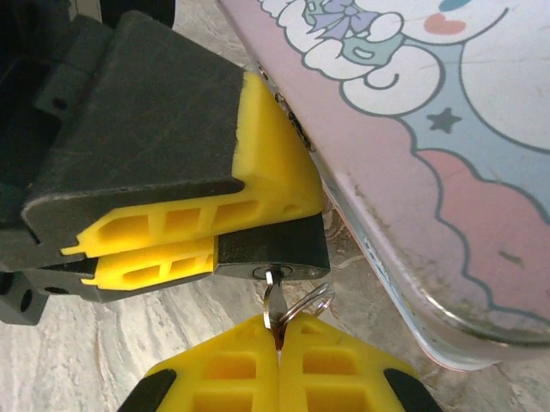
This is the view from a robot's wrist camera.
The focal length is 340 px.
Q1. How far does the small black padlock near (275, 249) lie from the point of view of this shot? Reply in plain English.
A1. The z-distance from the camera to the small black padlock near (275, 249) is 90 mm.

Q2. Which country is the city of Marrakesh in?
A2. Morocco

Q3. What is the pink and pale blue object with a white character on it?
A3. A cartoon tin

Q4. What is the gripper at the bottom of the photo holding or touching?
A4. It is touching a small shiny metal piece that looks like a key with a ring.

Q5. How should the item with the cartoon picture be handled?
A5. Keep the grippers' hard edges from scraping its printed surface, which could get scratched.

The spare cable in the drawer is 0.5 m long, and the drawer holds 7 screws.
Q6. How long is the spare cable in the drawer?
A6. 0.5 m

